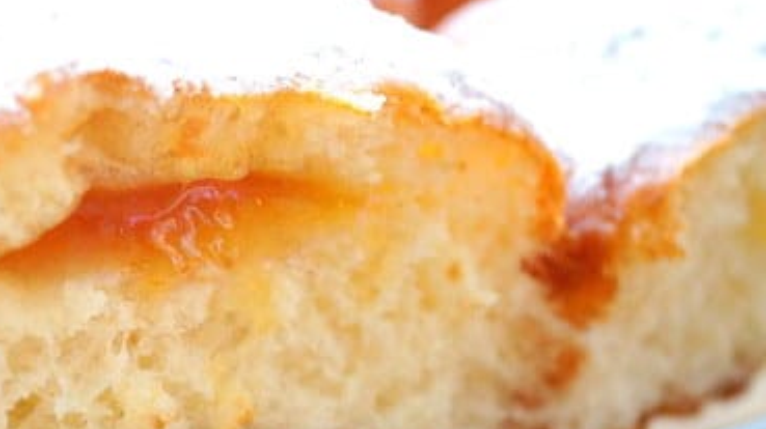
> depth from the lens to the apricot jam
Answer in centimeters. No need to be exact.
~26 centimeters
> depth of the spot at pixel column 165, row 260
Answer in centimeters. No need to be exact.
~26 centimeters
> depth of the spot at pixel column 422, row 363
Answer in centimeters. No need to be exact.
~28 centimeters
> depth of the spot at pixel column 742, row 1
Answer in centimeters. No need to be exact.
~30 centimeters
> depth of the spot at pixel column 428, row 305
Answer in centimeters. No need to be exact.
~27 centimeters
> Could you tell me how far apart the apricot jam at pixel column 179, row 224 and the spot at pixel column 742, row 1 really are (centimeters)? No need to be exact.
~8 centimeters
